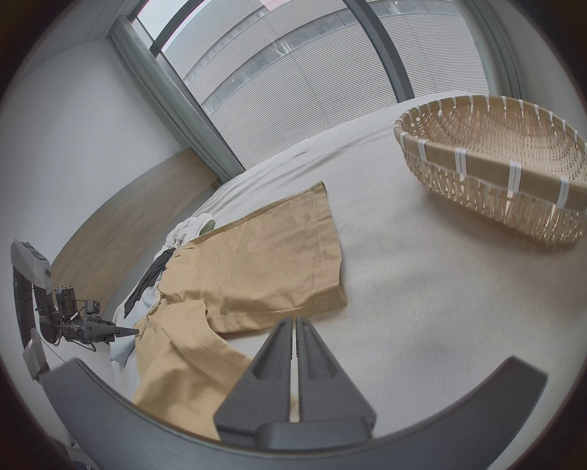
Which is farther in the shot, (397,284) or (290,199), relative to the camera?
(290,199)

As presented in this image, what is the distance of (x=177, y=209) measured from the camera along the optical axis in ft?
3.197

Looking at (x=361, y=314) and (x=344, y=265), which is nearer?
(x=361, y=314)

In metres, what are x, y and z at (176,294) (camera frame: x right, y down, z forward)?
(-0.185, 0.094, 0.207)

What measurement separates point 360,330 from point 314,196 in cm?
21.1

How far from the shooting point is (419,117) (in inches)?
5.98

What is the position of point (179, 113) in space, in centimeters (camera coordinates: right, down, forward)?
(-90.9, -97.5, 89.3)

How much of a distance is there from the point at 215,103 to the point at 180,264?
4.502ft

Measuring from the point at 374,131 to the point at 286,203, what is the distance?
0.368 meters

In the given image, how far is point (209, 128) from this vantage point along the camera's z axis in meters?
1.026

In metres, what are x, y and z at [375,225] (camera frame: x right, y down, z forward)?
(0.087, -0.011, 0.156)

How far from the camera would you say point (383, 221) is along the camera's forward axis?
0.503 ft

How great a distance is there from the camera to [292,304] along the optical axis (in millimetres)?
126

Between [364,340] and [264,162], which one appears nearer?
[364,340]

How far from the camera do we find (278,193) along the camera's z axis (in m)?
0.383

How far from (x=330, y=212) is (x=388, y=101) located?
1161mm

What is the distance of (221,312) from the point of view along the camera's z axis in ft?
0.506

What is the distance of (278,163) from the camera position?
70.7 cm

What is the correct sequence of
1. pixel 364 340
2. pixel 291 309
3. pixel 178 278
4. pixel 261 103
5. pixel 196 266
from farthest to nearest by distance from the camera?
pixel 261 103 → pixel 196 266 → pixel 178 278 → pixel 291 309 → pixel 364 340

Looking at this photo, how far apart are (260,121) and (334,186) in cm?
113.5

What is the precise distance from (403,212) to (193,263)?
42.8 centimetres

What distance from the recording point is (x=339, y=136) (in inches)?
21.70

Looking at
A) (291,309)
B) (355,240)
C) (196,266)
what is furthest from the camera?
(196,266)
